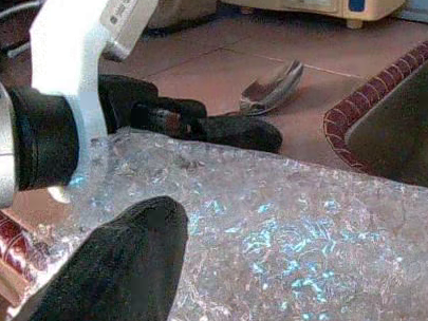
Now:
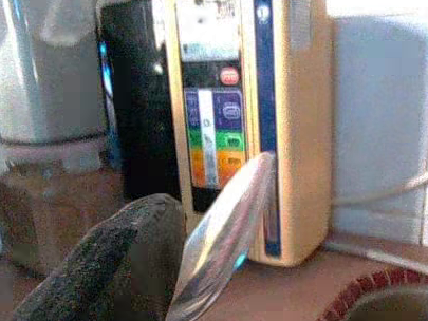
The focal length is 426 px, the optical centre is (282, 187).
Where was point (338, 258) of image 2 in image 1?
[413, 24]
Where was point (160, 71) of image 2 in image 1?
out of view
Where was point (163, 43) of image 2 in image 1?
out of view
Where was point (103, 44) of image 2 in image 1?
out of view
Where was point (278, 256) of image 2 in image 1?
[361, 10]
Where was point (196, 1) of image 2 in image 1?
out of view
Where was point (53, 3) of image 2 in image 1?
out of view
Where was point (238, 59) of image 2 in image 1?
out of view
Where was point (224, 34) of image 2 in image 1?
out of view
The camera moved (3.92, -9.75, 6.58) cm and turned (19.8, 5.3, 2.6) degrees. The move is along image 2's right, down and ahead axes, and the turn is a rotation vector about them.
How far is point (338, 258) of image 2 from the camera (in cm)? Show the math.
In image 1: (413, 24)
Lens distortion: small
Without the rotation = (413, 24) rotated by (-19.8, -5.3, -2.6) degrees = (360, 176)
Disparity in y = 176 - 258 = -82 px
Pixels from centre = 176 - 187 = -11 px
Depth = (focal length * move down - pixels from centre * move ahead) / disparity = (426 * (-9.75) - (-11) * 6.58) / (-82) = (-4153.5 - (-72.38)) / (-82) = -4081.12 / (-82) = 49.8 cm
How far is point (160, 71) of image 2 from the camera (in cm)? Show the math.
In image 1: out of view, so can't triangulate
Depth by eye ≈ 43.9 cm
